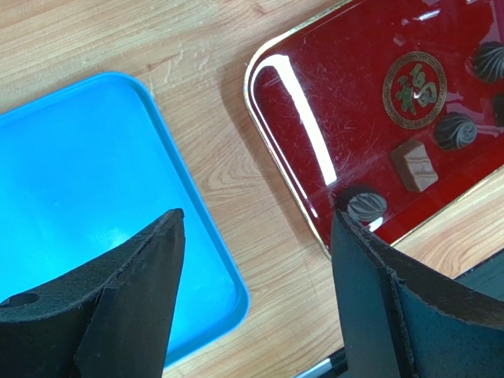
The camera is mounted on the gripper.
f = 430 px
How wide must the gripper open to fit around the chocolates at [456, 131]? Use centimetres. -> about 2.8 cm
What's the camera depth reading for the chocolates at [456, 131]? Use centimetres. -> about 30.9 cm
